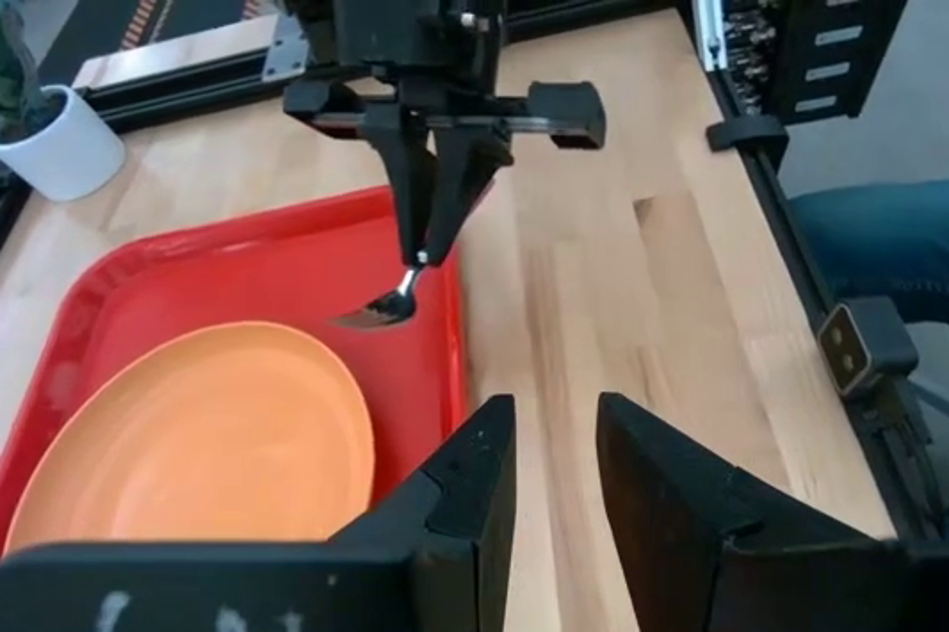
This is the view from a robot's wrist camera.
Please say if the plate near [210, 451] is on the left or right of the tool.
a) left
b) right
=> a
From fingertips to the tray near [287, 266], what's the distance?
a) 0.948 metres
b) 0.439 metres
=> b
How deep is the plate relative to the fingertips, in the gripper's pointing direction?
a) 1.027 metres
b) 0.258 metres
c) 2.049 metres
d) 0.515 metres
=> b
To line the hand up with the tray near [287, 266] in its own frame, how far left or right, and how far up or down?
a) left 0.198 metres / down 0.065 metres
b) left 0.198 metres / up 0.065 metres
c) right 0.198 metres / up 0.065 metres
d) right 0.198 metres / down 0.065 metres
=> a
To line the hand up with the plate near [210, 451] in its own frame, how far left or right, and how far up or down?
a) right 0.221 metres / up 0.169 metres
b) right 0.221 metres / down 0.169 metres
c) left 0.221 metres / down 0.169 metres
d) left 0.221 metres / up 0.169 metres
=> c
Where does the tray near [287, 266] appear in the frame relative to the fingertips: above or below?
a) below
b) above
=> b
